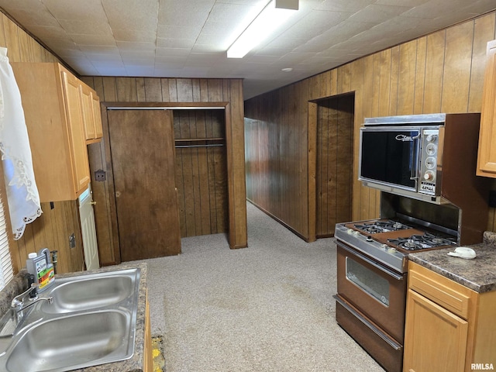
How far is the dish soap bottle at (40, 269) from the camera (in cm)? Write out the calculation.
Edges: (33, 252), (40, 291)
Real span ~ 21.1 cm
Apparent span = sqrt((40 - 33)**2 + (291 - 252)**2) = 40 px
Focal length ~ 320 px
Distance = focal length * real span / apparent span = 320 * 21.1 / 40 = 168.8 cm
